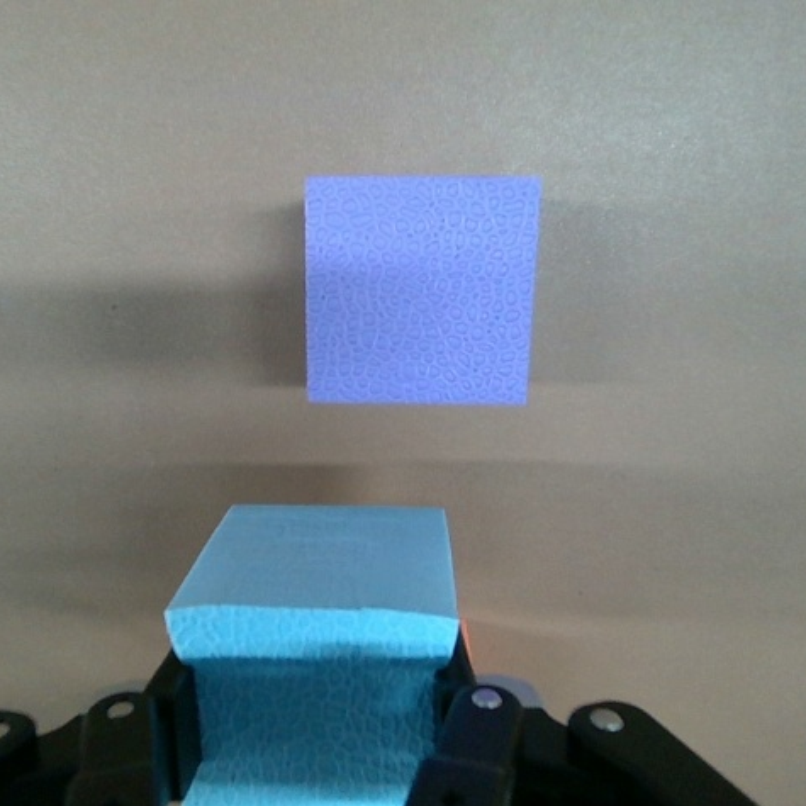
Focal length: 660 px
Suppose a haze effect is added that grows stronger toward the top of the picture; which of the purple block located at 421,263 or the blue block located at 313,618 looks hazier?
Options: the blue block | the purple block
the purple block
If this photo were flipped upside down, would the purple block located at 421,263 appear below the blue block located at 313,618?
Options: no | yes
yes
